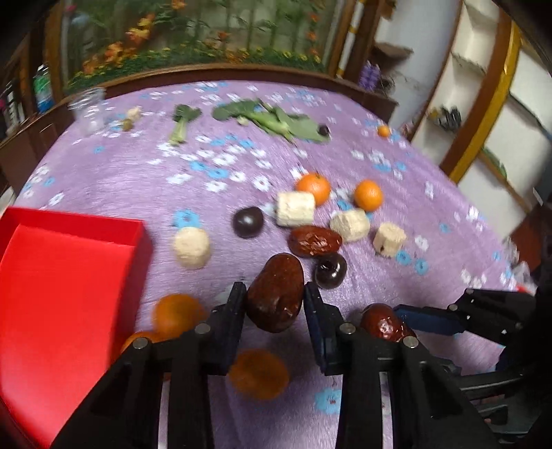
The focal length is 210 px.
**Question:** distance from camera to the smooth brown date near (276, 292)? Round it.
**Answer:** 4 in.

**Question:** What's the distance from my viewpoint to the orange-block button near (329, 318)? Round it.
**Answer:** No orange-block button in this image.

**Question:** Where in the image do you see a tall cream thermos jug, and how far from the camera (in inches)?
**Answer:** No tall cream thermos jug in view.

